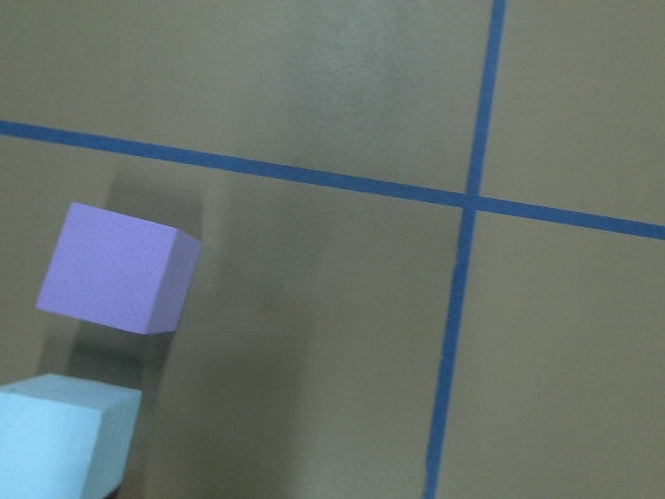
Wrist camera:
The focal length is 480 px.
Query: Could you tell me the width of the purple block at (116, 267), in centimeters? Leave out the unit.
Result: 8.0
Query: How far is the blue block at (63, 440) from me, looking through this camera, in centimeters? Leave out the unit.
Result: 23.5
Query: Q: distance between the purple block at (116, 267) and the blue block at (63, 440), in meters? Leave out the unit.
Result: 0.089
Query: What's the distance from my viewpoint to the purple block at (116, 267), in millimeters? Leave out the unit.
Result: 260
